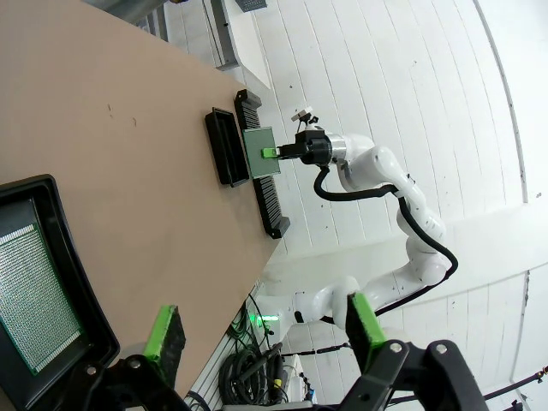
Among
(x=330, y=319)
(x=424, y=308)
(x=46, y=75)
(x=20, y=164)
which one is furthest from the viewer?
(x=424, y=308)

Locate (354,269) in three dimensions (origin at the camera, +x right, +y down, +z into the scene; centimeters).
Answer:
(55.7, 41.0, 207.0)

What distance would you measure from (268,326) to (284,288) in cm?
113.4

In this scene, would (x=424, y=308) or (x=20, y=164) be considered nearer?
(x=20, y=164)

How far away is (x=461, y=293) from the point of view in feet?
6.667

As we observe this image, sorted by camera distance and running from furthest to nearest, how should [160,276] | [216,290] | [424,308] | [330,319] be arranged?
[424,308]
[330,319]
[216,290]
[160,276]

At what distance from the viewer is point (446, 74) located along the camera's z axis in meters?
1.803

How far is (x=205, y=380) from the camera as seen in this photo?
27.26 inches

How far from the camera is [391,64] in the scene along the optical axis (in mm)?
1875

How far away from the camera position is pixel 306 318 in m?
1.068

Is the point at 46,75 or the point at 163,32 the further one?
the point at 163,32

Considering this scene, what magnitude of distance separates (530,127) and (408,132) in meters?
1.050

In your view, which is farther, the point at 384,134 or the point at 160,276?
the point at 384,134

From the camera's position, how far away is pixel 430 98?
1.865m

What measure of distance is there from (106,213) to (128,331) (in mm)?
144

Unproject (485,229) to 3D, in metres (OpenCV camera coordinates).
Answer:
(1.539, 0.145, 1.877)

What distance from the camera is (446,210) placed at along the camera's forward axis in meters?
1.978

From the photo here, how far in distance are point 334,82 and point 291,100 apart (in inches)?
12.78

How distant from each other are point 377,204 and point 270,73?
1.177 m

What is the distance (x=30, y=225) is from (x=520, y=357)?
339.2 centimetres

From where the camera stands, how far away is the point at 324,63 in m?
1.970

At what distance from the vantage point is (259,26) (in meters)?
1.998

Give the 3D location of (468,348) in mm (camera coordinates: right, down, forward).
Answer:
(1679, 1195, 2102)
